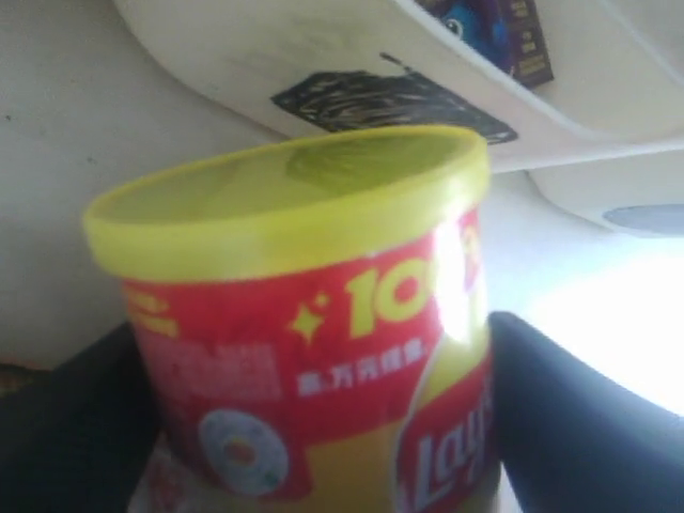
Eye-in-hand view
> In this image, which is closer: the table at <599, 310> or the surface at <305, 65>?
surface at <305, 65>
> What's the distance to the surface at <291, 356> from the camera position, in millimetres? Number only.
73
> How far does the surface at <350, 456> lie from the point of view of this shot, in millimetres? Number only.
77
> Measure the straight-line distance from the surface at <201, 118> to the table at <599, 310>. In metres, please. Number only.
0.240
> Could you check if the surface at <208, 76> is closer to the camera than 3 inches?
No
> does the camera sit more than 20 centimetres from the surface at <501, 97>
No
